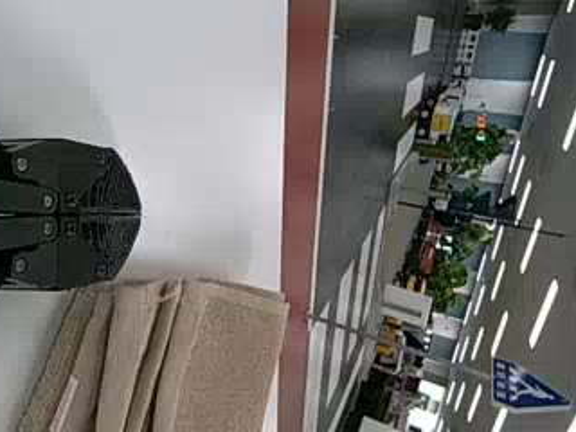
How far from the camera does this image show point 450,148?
331.01 inches

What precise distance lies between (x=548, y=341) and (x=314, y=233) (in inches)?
181.34

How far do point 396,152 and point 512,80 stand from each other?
29.687 ft

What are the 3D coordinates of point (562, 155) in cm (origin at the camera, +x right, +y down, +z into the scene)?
(512.6, -113.2, 747.1)

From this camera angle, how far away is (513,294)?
343.20 inches

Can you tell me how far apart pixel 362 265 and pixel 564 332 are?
273.7 centimetres

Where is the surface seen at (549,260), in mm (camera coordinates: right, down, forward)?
(4407, 744, 6735)

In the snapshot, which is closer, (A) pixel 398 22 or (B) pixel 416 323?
(A) pixel 398 22

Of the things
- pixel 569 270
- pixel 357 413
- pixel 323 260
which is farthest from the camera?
pixel 357 413

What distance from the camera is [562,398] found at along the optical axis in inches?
111.53

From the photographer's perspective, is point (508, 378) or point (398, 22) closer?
point (508, 378)

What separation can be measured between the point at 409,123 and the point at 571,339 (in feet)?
13.468

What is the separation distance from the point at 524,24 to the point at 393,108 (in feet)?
33.341

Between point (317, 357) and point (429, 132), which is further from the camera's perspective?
point (429, 132)

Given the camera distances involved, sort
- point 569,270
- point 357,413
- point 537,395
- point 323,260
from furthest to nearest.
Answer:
1. point 357,413
2. point 569,270
3. point 323,260
4. point 537,395

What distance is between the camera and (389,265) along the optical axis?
852.1 centimetres

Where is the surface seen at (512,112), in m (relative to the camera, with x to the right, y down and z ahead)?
(7.388, -3.429, 13.133)

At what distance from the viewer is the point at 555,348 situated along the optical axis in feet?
18.001

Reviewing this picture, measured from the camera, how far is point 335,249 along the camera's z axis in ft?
13.829

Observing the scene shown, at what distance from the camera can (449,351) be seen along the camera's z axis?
12859mm

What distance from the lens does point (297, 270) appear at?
3267 mm

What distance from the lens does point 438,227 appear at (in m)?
13.261

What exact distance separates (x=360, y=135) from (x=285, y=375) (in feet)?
8.322
